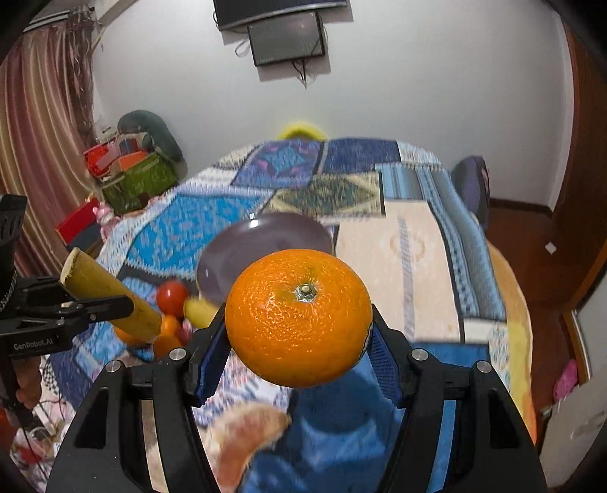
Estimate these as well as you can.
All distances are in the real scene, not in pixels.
how far apart the spot at pixel <389, 133> and the spot at pixel <329, 91>
=> 41.9 centimeters
Say whether the spot at pixel <389, 133> is located less than 50 centimeters from the camera that shot this. Answer yes or no.
=> no
When you look at this picture and think about how far things are from the camera, which would you say is nearer, the spot at pixel <196, 345> or the spot at pixel <249, 428>?
=> the spot at pixel <196, 345>
